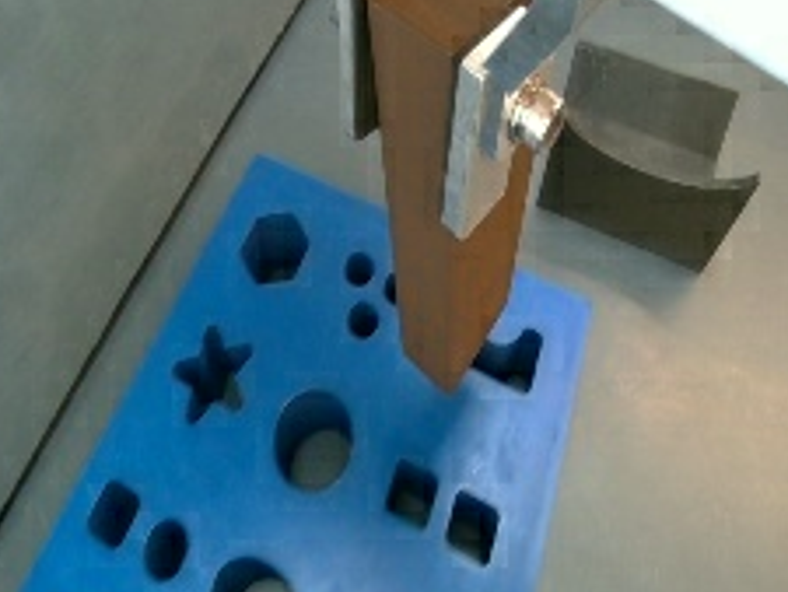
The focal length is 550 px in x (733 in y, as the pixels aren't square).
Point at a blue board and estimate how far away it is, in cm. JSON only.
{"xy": [204, 485], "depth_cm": 28.5}
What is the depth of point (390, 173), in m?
0.169
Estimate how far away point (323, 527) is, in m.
0.274
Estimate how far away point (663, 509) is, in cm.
31.9
